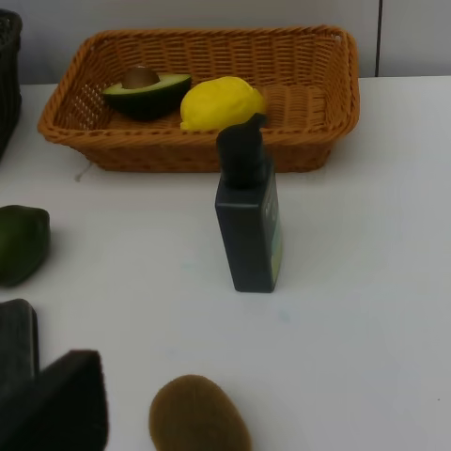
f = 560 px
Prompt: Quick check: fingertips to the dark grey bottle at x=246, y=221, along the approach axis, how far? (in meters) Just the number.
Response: 0.262

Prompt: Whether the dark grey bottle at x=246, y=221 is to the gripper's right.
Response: no

